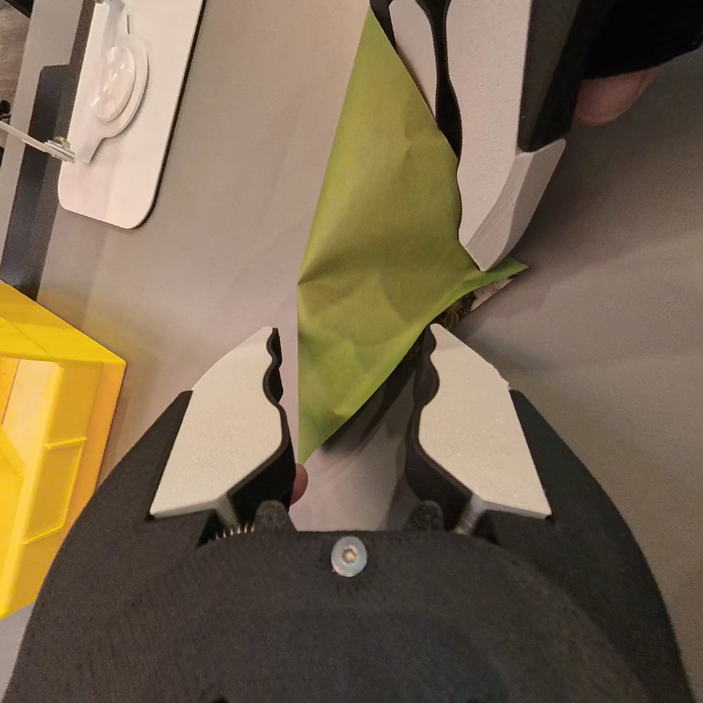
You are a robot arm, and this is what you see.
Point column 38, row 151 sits 34cm from the camera.
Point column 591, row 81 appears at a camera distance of 8cm.
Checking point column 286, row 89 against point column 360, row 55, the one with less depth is point column 360, row 55.
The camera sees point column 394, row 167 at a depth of 11cm.
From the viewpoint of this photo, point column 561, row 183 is 12cm away.
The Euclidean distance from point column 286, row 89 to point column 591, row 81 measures 18cm.
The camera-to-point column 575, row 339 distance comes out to 12cm.
